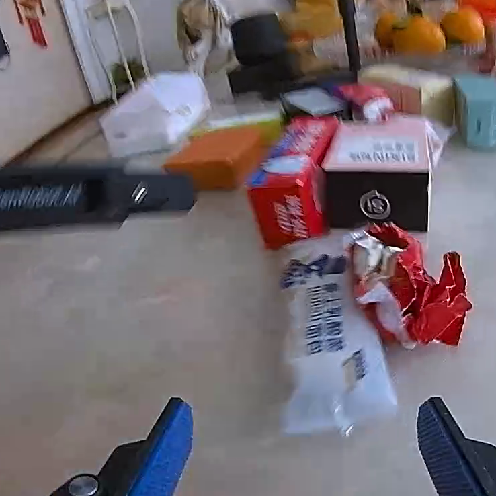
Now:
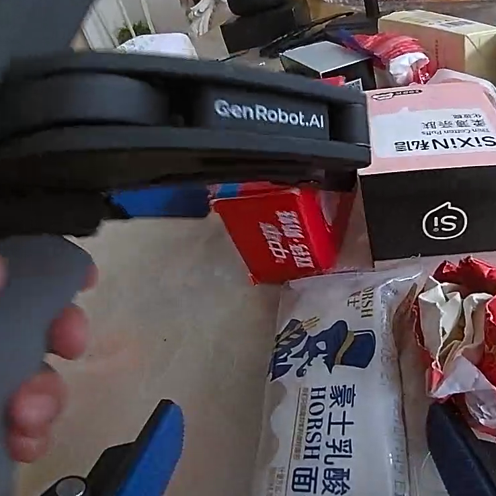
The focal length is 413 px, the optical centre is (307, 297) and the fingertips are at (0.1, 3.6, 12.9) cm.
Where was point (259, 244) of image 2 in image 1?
[271, 219]
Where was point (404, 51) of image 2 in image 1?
[375, 98]
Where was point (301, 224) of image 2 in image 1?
[301, 205]
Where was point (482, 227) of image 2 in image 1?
[400, 211]
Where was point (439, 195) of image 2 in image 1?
[370, 186]
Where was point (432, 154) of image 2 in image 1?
[372, 163]
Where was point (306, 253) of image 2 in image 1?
[303, 226]
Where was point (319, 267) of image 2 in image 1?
[309, 236]
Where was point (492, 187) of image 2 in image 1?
[404, 185]
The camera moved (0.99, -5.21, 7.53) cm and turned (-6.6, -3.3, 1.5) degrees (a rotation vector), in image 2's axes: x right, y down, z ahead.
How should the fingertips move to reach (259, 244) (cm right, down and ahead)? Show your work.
In image 1: (271, 219)
Lens distortion: small
Corrected for the turn = (271, 219) rotated by (6.6, 3.3, -1.5) degrees = (291, 169)
Shift in y = 169 - 244 = -75 px
Pixels from centre = 169 - 297 = -128 px
Depth = (focal length × move down - pixels from centre × move ahead) / shift = (413 × (-5.21) - (-128) × 7.53) / (-75) = (-2151.73 - (-963.84)) / (-75) = -1187.89 / (-75) = 15.8 cm
Right of the camera = (x - centre x) × depth / focal length = (259 - 307) × 15.8 / 413 = -1.8 cm
Down from the camera = (y - centre y) × depth / focal length = (244 - 297) × 15.8 / 413 = -2.0 cm
From the fingertips = (right, down, depth) - fingertips = (-1.8, -2.0, 15.8) - (0.1, 3.6, 12.9) = (-1.9, -5.6, 2.9) cm
Between the fingers? no
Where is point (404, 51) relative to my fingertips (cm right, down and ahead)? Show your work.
In image 1: (375, 98)
Lens distortion: too large to triangulate
Depth ≈ 22.4 cm
Right of the camera ≈ 6.2 cm
Down from the camera ≈ -15.7 cm
From the fingertips = (right, down, depth) - fingertips = (6.2, -15.7, 22.4) - (0.1, 3.6, 12.9) = (6.1, -19.3, 9.5) cm
Between the fingers? no
